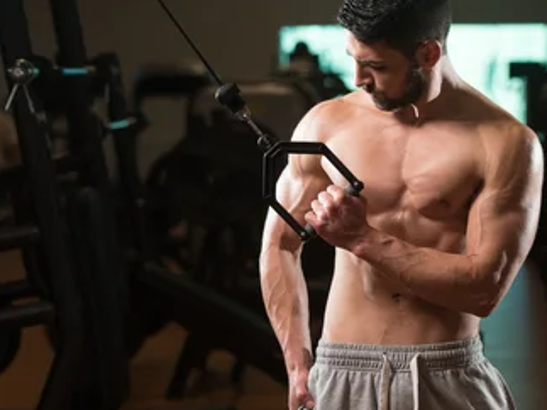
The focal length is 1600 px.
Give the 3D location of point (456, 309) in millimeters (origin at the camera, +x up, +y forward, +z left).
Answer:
(-133, 2033, -233)

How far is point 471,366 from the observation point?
6.95 feet

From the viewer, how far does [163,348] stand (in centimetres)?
578

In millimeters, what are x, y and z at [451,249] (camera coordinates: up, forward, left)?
(-58, 2052, -228)

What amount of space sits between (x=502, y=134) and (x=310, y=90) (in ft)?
14.3

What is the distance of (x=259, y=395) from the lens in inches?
207

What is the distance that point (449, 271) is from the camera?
1980 mm

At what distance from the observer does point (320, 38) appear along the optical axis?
5.51m

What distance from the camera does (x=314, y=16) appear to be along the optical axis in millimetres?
3898

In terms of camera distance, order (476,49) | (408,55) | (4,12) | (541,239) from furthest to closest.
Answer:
1. (541,239)
2. (4,12)
3. (476,49)
4. (408,55)

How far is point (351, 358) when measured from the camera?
210 centimetres

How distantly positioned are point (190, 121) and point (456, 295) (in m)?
4.49

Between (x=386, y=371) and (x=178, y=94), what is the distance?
18.4ft

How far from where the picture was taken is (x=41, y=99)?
383 centimetres

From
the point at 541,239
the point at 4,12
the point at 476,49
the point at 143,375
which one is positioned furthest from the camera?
the point at 541,239

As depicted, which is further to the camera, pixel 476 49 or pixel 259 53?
pixel 259 53

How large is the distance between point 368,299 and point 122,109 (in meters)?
3.00

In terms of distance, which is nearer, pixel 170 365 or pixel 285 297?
pixel 285 297

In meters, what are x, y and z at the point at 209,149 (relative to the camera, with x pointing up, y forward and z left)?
(0.19, 5.42, 0.22)

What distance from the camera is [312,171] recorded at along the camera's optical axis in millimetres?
2082

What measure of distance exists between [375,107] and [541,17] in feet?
10.3

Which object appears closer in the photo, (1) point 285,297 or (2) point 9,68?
(1) point 285,297

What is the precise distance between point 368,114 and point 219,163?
3309 millimetres
